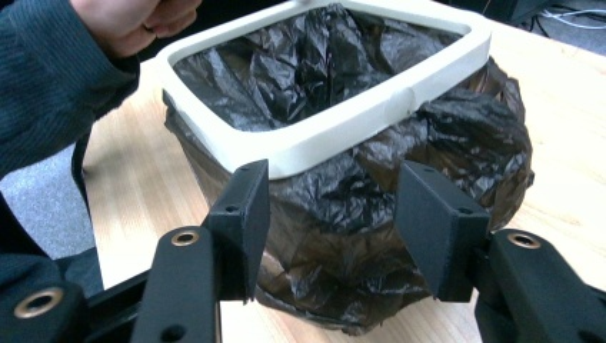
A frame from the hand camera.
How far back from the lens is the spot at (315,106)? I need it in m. Around 0.240 m
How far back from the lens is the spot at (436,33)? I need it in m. Around 0.189 m
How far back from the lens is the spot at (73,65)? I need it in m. Around 0.231 m
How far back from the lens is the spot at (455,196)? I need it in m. Around 0.077 m
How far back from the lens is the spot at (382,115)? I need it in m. Around 0.138 m
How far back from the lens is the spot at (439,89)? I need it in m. Around 0.151 m
